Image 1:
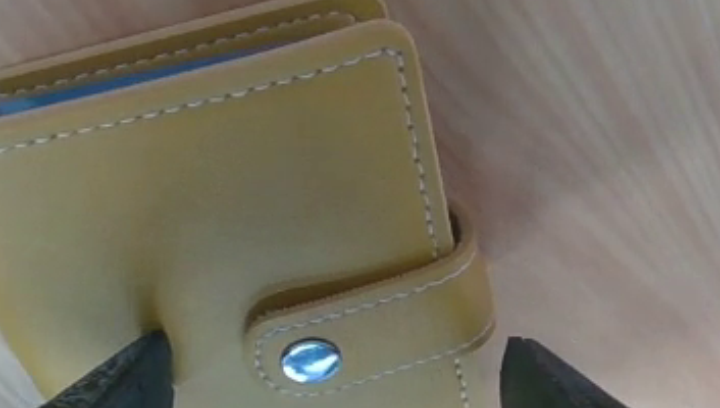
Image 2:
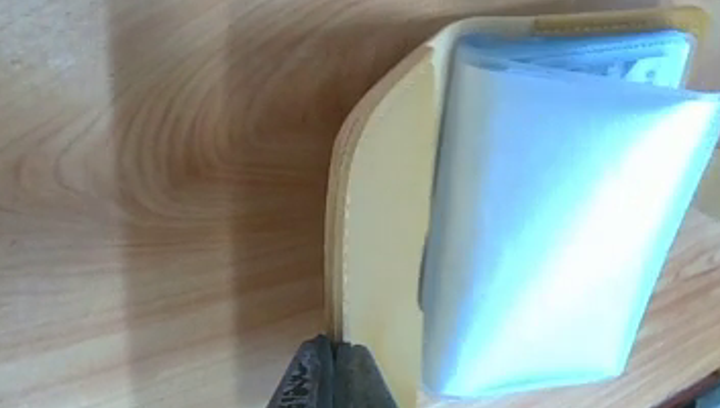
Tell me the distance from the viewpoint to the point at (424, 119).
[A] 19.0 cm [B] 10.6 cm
[A] 19.0 cm
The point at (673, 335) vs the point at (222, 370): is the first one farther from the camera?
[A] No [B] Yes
[B] Yes
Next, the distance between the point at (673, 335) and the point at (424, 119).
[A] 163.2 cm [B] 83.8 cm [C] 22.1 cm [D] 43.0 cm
[C] 22.1 cm
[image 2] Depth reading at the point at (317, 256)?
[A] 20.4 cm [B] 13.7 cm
[A] 20.4 cm
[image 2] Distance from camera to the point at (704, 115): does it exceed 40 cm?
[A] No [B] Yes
[A] No
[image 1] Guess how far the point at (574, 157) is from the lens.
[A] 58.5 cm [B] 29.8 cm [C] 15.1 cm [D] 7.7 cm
[C] 15.1 cm
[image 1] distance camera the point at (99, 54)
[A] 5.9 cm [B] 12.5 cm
[B] 12.5 cm
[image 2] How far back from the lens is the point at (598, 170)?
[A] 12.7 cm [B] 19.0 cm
[B] 19.0 cm
